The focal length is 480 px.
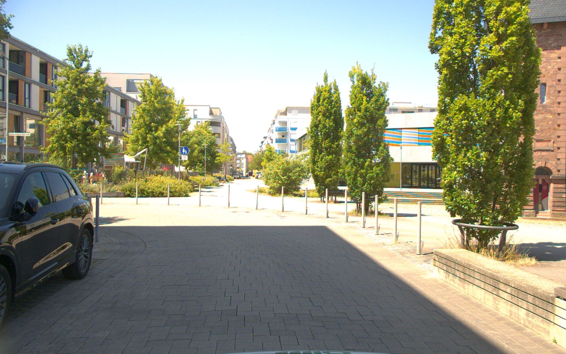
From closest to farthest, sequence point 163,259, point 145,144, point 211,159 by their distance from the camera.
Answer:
point 163,259 → point 145,144 → point 211,159

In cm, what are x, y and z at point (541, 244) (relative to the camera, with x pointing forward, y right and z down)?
(1114, 595, 157)

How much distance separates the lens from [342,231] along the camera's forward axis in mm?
12862

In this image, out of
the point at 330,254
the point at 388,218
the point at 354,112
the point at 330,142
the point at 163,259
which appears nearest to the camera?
the point at 163,259

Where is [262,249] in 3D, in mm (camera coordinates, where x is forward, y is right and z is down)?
(9367, -496, 1417)

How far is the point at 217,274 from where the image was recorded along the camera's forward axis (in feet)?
23.3

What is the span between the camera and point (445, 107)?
9.22m

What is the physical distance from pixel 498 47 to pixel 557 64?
90.2 feet

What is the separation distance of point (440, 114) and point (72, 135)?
26290 mm

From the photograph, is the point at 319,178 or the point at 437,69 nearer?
the point at 437,69

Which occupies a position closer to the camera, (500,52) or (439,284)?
(439,284)

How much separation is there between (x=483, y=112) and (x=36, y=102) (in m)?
50.8

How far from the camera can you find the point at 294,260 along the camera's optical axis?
825cm

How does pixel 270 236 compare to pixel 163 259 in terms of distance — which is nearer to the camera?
pixel 163 259

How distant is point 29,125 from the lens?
5097 centimetres

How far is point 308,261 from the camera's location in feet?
27.4

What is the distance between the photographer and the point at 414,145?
179ft

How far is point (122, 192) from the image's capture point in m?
27.8

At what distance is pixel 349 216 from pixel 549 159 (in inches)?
818

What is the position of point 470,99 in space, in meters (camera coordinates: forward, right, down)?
(8.52, 3.28, -1.27)

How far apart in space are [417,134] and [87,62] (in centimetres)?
3713

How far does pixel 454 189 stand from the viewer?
892 cm

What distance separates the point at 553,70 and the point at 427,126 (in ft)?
73.9
